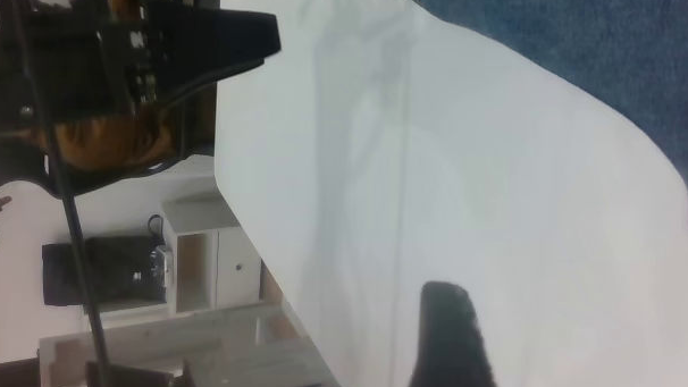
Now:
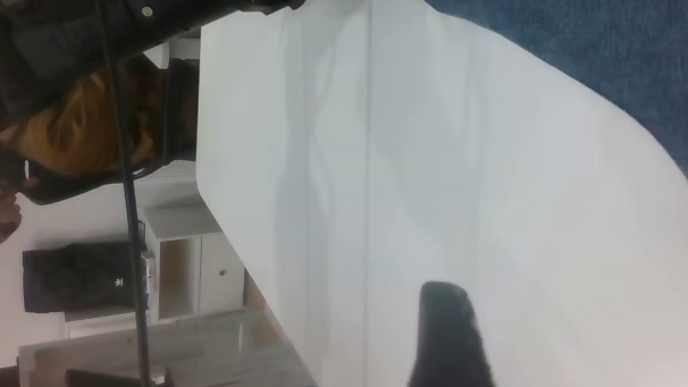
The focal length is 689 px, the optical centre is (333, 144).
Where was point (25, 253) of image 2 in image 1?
[45, 247]
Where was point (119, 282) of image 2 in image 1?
[137, 275]
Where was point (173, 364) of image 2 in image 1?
[190, 357]
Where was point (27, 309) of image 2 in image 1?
[47, 302]
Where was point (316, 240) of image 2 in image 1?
[335, 236]
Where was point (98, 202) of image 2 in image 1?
[116, 196]
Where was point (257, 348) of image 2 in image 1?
[273, 342]
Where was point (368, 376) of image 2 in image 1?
[387, 371]
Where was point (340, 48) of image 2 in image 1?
[359, 45]
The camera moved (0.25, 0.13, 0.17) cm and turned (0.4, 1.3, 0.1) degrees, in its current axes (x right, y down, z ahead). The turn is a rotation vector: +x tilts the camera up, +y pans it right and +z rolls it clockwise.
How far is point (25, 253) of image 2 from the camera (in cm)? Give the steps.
Same point in image 1: (45, 247)
Lens distortion: small
With the camera's turn undone = (45, 247) rotated by (-0.4, -1.3, -0.1) degrees = (26, 253)
Parallax in x = 26 − 25 = 1 px, too small to triangulate
Depth by eye ≈ 270.3 cm
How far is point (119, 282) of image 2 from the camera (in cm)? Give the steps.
Same point in image 1: (137, 275)
Lens distortion: small
With the camera's turn undone = (137, 275) rotated by (-0.4, -1.3, -0.1) degrees = (120, 281)
Parallax in x = 120 − 119 = 1 px, too small to triangulate
Depth by eye ≈ 289.5 cm
